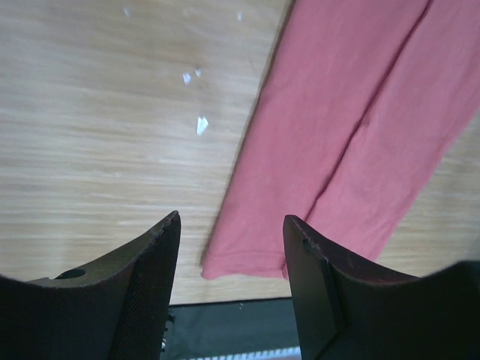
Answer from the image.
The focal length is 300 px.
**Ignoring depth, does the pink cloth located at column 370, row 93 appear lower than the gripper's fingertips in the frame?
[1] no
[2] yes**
1

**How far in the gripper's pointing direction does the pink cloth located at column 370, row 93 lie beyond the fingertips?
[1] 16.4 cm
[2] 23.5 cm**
1

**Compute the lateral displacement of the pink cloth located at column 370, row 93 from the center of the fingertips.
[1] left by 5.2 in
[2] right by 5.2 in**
2

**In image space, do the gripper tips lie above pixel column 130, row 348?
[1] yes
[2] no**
1

